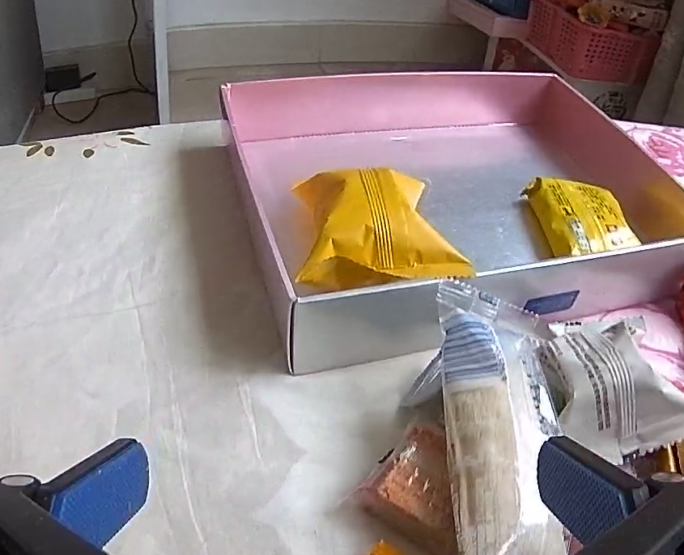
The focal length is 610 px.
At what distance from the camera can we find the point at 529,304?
0.272 m

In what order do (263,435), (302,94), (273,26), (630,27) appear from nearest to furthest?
(263,435) → (302,94) → (630,27) → (273,26)

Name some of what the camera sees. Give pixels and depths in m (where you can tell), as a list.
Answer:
- long clear-wrapped wafer packet (481, 424)
- shallow pink box (388, 327): 0.254 m

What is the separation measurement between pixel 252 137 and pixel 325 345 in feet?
0.621

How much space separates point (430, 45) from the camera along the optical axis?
1.293 m

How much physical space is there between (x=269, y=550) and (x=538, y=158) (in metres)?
0.324

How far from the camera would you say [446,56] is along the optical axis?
51.71 inches

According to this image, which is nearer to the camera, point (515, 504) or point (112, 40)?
point (515, 504)

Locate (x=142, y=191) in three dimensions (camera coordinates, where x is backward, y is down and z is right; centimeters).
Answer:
(-33.9, -5.1, -11.7)

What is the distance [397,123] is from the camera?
412 mm

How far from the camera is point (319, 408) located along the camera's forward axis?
0.246 metres

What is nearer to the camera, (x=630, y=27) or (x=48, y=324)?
(x=48, y=324)

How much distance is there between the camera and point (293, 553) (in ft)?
0.651

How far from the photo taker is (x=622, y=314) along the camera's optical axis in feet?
0.990

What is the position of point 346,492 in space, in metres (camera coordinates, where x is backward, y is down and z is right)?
(-0.218, 0.081, 0.002)

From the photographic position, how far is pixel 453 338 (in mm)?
224

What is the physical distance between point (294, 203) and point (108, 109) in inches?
33.02

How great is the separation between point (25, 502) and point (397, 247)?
0.627 feet
